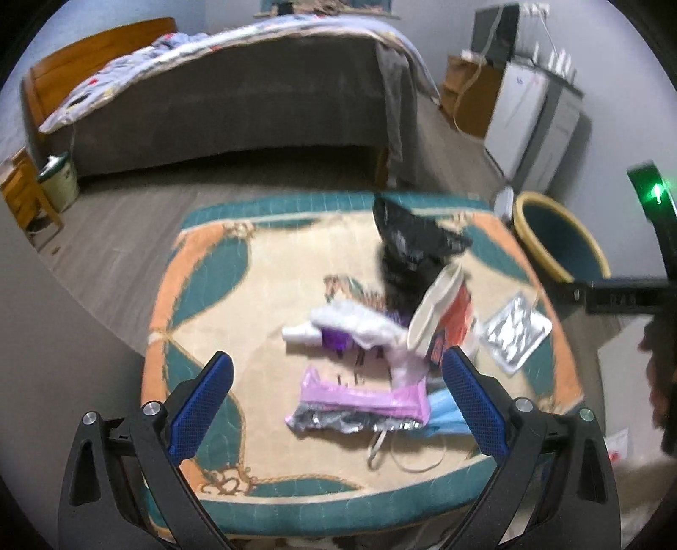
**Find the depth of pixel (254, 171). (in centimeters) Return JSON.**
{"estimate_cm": 83.6}

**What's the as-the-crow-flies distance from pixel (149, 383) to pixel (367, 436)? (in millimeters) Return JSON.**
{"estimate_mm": 220}

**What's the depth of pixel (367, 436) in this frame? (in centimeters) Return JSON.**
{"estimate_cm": 19.4}

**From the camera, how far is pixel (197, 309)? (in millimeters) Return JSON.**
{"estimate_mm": 258}

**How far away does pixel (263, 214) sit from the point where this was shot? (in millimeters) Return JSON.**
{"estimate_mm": 341}

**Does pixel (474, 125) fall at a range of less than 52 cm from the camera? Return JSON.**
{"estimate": false}

